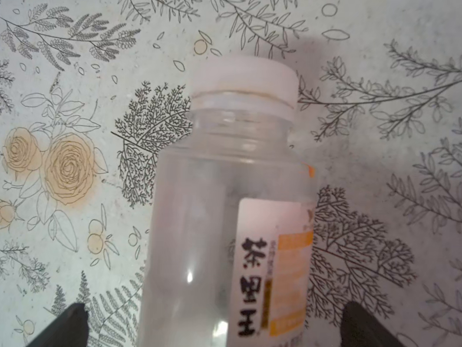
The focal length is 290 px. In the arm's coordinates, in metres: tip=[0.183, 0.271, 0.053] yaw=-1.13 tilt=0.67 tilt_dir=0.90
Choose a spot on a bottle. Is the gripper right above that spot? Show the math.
Bottle: at (226, 272)
Spot straight below the gripper: (211, 321)
Offset right in the image ≈ 0.010 m
Offset up in the image ≈ 0.019 m
Image right, in the arm's axes = (cos(yaw), sin(yaw)) = (cos(-1.13), sin(-1.13)) = (0.427, -0.904)
Image up, in the arm's axes = (-sin(yaw), cos(yaw)) = (0.904, 0.427)
Move = offset right × image right + offset up × image up = 0.010 × (0.427, -0.904) + 0.019 × (0.904, 0.427) = (0.021, -0.001) m
Target = tip + move = (0.183, 0.271) + (0.021, -0.001) = (0.204, 0.270) m
Length of the move = √(0.021² + (-0.001)²) = 0.021 m
Lined up (within 0.02 m)? 0.021 ≥ 0.02, so no
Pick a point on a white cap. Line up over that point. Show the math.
White cap: at (252, 83)
Spot straight below the gripper: (211, 321)
Offset right in the image ≈ 0.017 m
Offset up in the image ≈ 0.071 m
Image right, in the arm's axes = (cos(yaw), sin(yaw)) = (cos(-1.13), sin(-1.13)) = (0.427, -0.904)
Image up, in the arm's axes = (-sin(yaw), cos(yaw)) = (0.904, 0.427)
Move = offset right × image right + offset up × image up = 0.017 × (0.427, -0.904) + 0.071 × (0.904, 0.427) = (0.071, 0.015) m
Target = tip + move = (0.183, 0.271) + (0.071, 0.015) = (0.254, 0.286) m
Length of the move = √(0.071² + 0.015²) = 0.073 m
Lined up before the move (within 0.02 m)? 0.073 ≥ 0.02, so no
